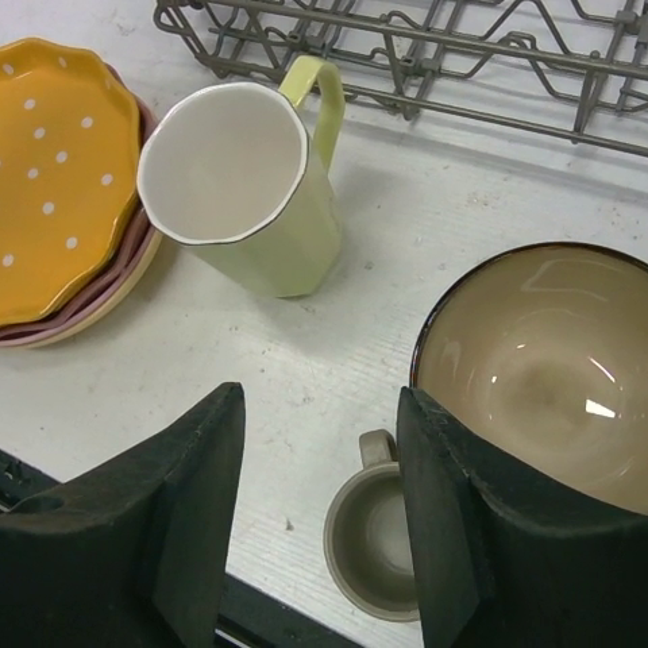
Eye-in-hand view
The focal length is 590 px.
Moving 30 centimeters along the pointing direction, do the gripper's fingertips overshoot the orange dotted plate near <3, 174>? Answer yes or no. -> Yes
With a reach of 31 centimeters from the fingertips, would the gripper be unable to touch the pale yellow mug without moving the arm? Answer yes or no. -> No
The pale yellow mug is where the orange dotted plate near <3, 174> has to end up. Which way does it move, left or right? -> Right
